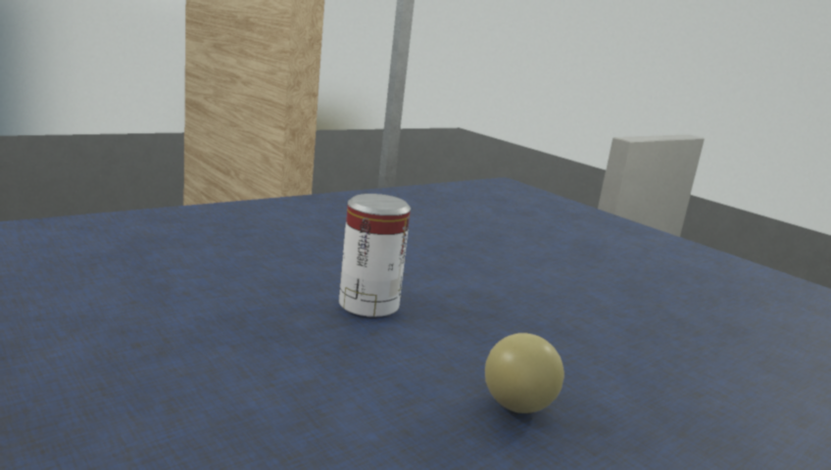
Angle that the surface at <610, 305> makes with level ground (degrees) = 0
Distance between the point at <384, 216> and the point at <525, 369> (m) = 0.221
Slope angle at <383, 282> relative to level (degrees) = 90
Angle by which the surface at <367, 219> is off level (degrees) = 90
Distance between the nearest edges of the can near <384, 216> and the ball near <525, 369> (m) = 0.157
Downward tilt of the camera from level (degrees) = 18
